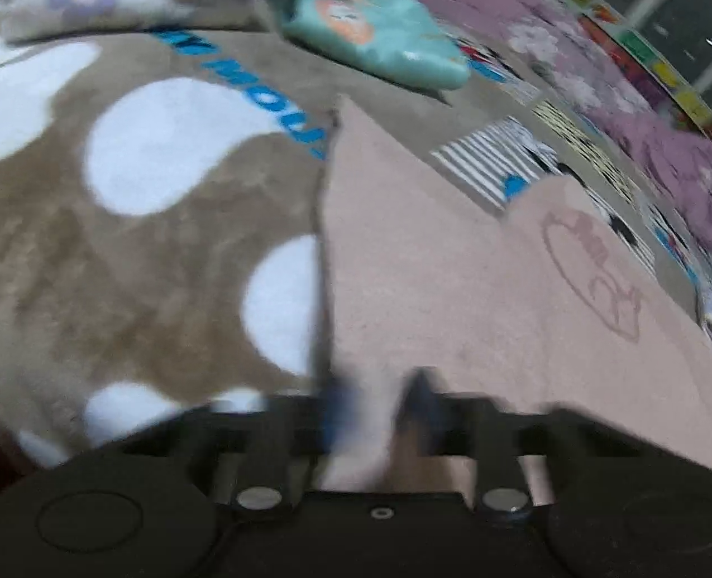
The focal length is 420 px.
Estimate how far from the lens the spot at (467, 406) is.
about 9.7 centimetres

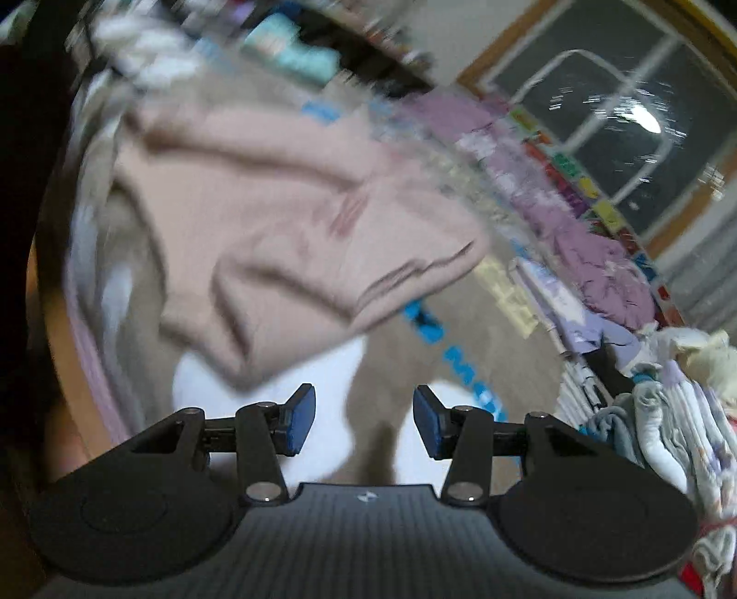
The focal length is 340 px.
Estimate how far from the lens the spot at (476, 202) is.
about 80.5 centimetres

